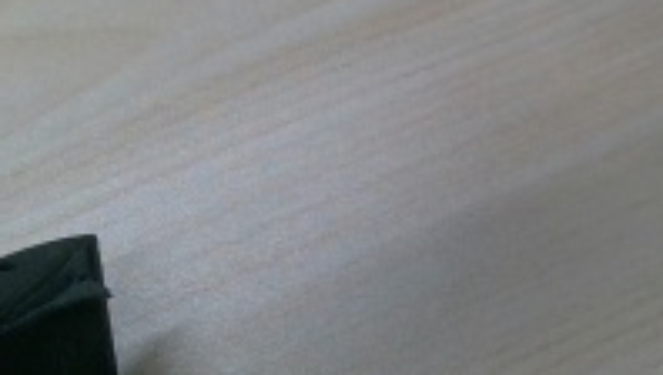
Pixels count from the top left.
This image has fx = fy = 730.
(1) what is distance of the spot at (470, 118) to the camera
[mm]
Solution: about 114 millimetres
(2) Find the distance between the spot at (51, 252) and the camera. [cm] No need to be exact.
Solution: about 8 centimetres
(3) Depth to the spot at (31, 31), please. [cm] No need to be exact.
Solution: about 13 centimetres
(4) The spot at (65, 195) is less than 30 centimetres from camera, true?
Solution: yes
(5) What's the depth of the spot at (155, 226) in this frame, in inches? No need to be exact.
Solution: about 4 inches
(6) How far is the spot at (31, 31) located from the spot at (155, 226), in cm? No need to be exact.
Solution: about 5 centimetres
